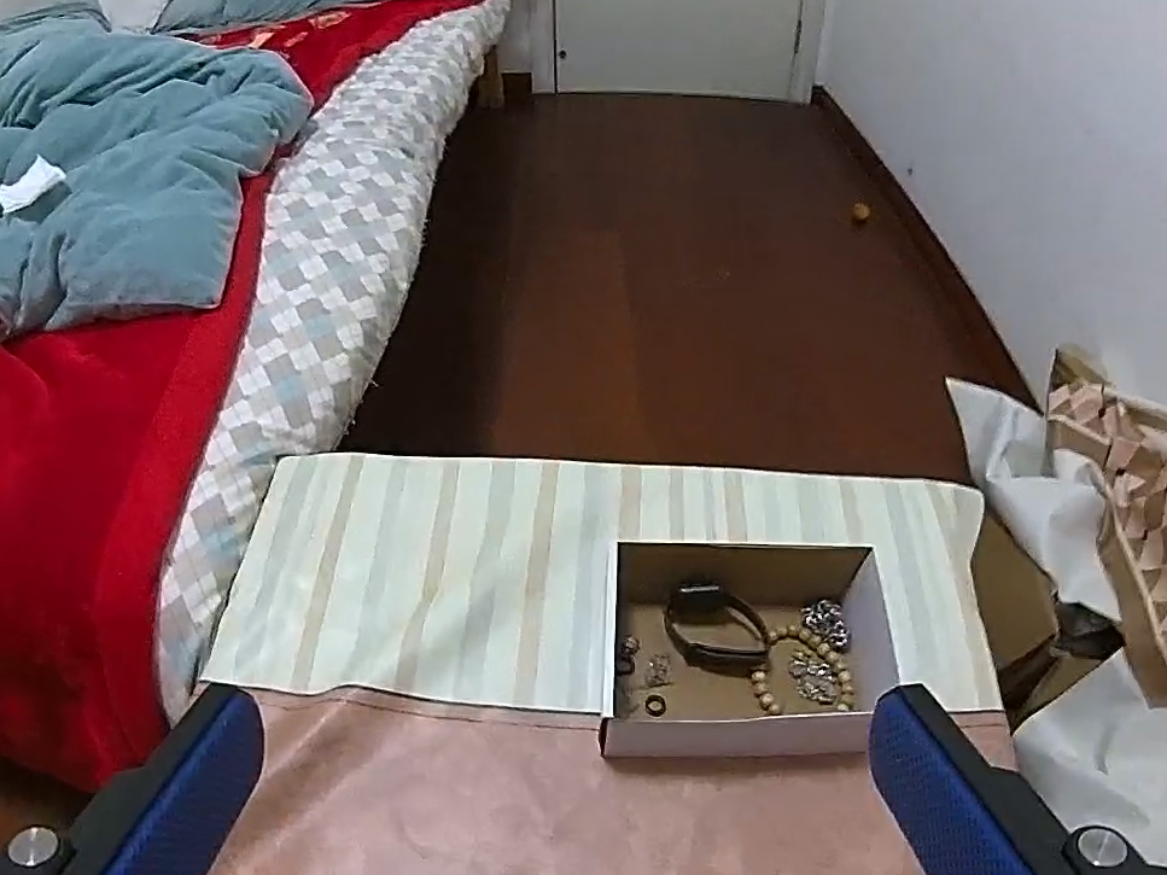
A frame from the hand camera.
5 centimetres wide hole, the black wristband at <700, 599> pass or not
no

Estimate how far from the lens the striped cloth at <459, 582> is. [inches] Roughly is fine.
20 inches

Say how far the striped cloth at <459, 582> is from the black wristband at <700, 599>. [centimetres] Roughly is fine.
17 centimetres

